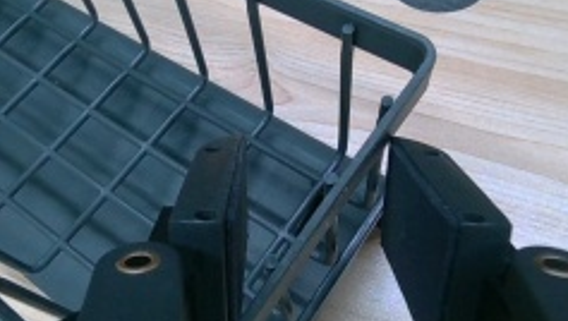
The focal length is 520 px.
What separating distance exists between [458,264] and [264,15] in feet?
0.65

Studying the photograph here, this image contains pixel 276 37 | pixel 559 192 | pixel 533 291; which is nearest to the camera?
pixel 533 291

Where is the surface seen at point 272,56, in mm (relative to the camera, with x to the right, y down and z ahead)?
(-6, -48, 239)

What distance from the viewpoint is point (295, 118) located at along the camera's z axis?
22.1 centimetres

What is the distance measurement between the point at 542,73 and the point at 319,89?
0.310 ft

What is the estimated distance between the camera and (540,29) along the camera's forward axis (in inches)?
9.17

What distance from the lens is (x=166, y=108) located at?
207 mm

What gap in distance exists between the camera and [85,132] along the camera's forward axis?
202mm

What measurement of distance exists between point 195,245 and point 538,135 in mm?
178

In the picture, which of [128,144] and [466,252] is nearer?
[466,252]

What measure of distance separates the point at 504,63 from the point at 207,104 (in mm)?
128

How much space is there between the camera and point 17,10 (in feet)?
0.75

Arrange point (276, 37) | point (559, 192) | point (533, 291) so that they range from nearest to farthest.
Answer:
point (533, 291) → point (559, 192) → point (276, 37)

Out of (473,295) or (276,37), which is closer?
(473,295)

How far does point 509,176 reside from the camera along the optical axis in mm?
201

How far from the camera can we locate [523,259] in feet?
0.23

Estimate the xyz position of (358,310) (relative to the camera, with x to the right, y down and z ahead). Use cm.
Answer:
(2.6, 5.2, 18.2)

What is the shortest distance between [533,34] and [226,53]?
0.14m

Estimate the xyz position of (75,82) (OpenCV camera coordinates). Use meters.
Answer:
(-0.085, -0.032, 0.211)

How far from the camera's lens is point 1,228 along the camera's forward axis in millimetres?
185

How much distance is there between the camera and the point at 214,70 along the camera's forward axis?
0.24 m

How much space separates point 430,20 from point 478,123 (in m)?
0.06

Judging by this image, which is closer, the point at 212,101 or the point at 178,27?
the point at 212,101
